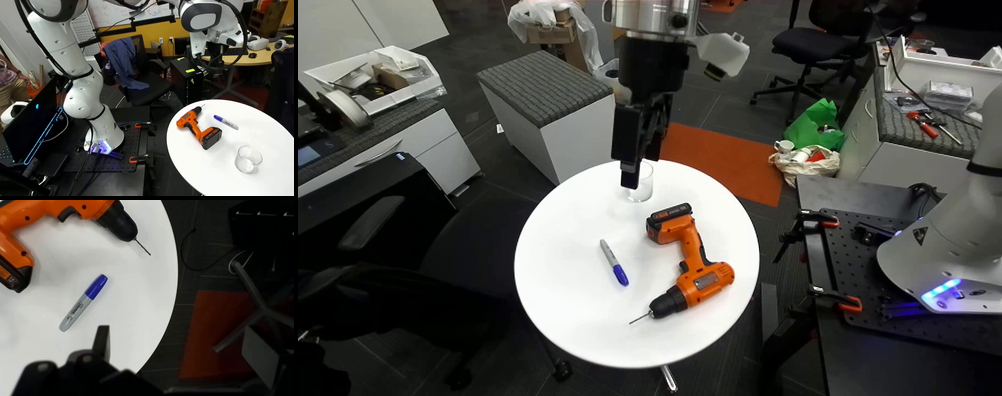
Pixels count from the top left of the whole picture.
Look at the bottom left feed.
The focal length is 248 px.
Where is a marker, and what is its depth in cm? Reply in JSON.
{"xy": [83, 302], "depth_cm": 45.9}
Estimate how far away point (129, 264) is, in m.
0.479
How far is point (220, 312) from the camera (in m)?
1.610
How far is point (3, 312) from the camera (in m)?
0.444
